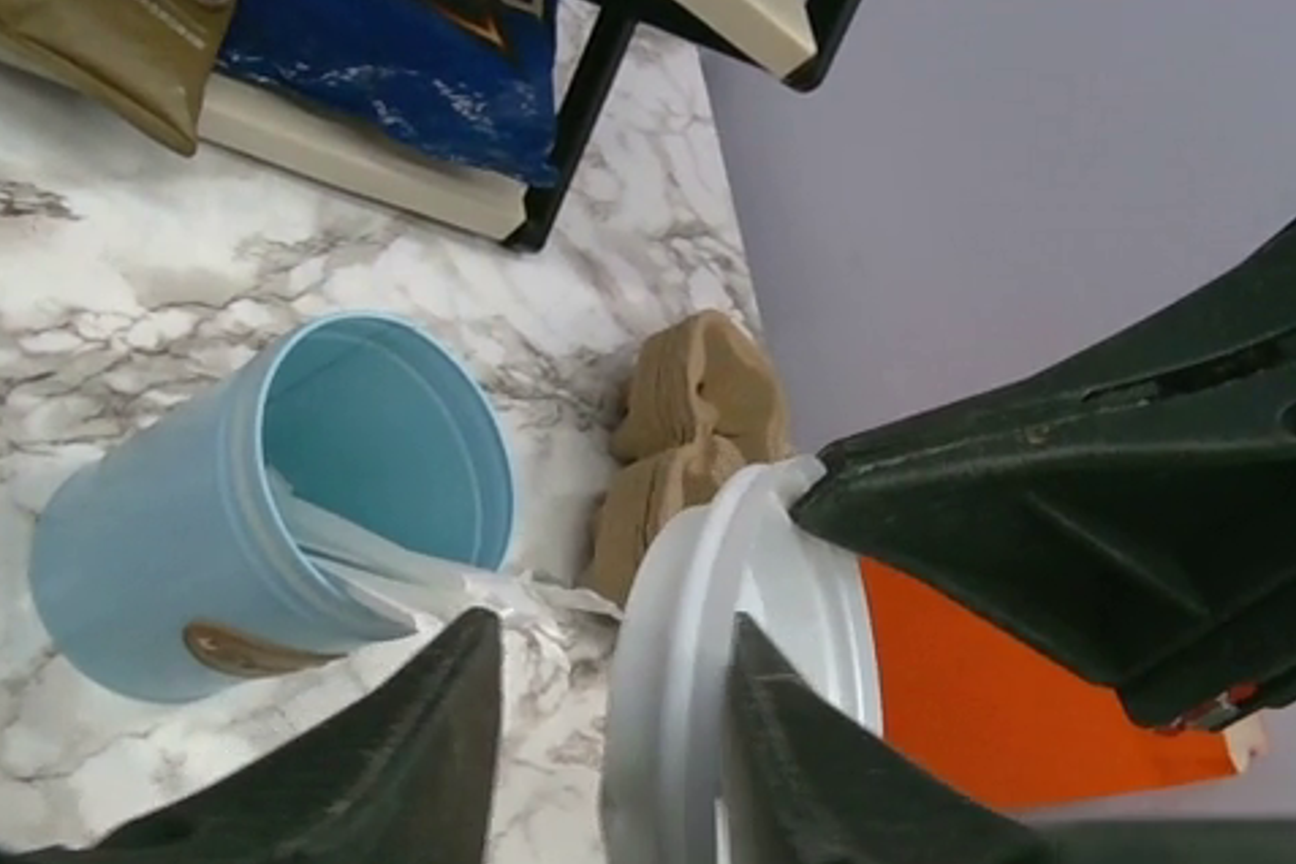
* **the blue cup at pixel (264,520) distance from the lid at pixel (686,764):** 21 centimeters
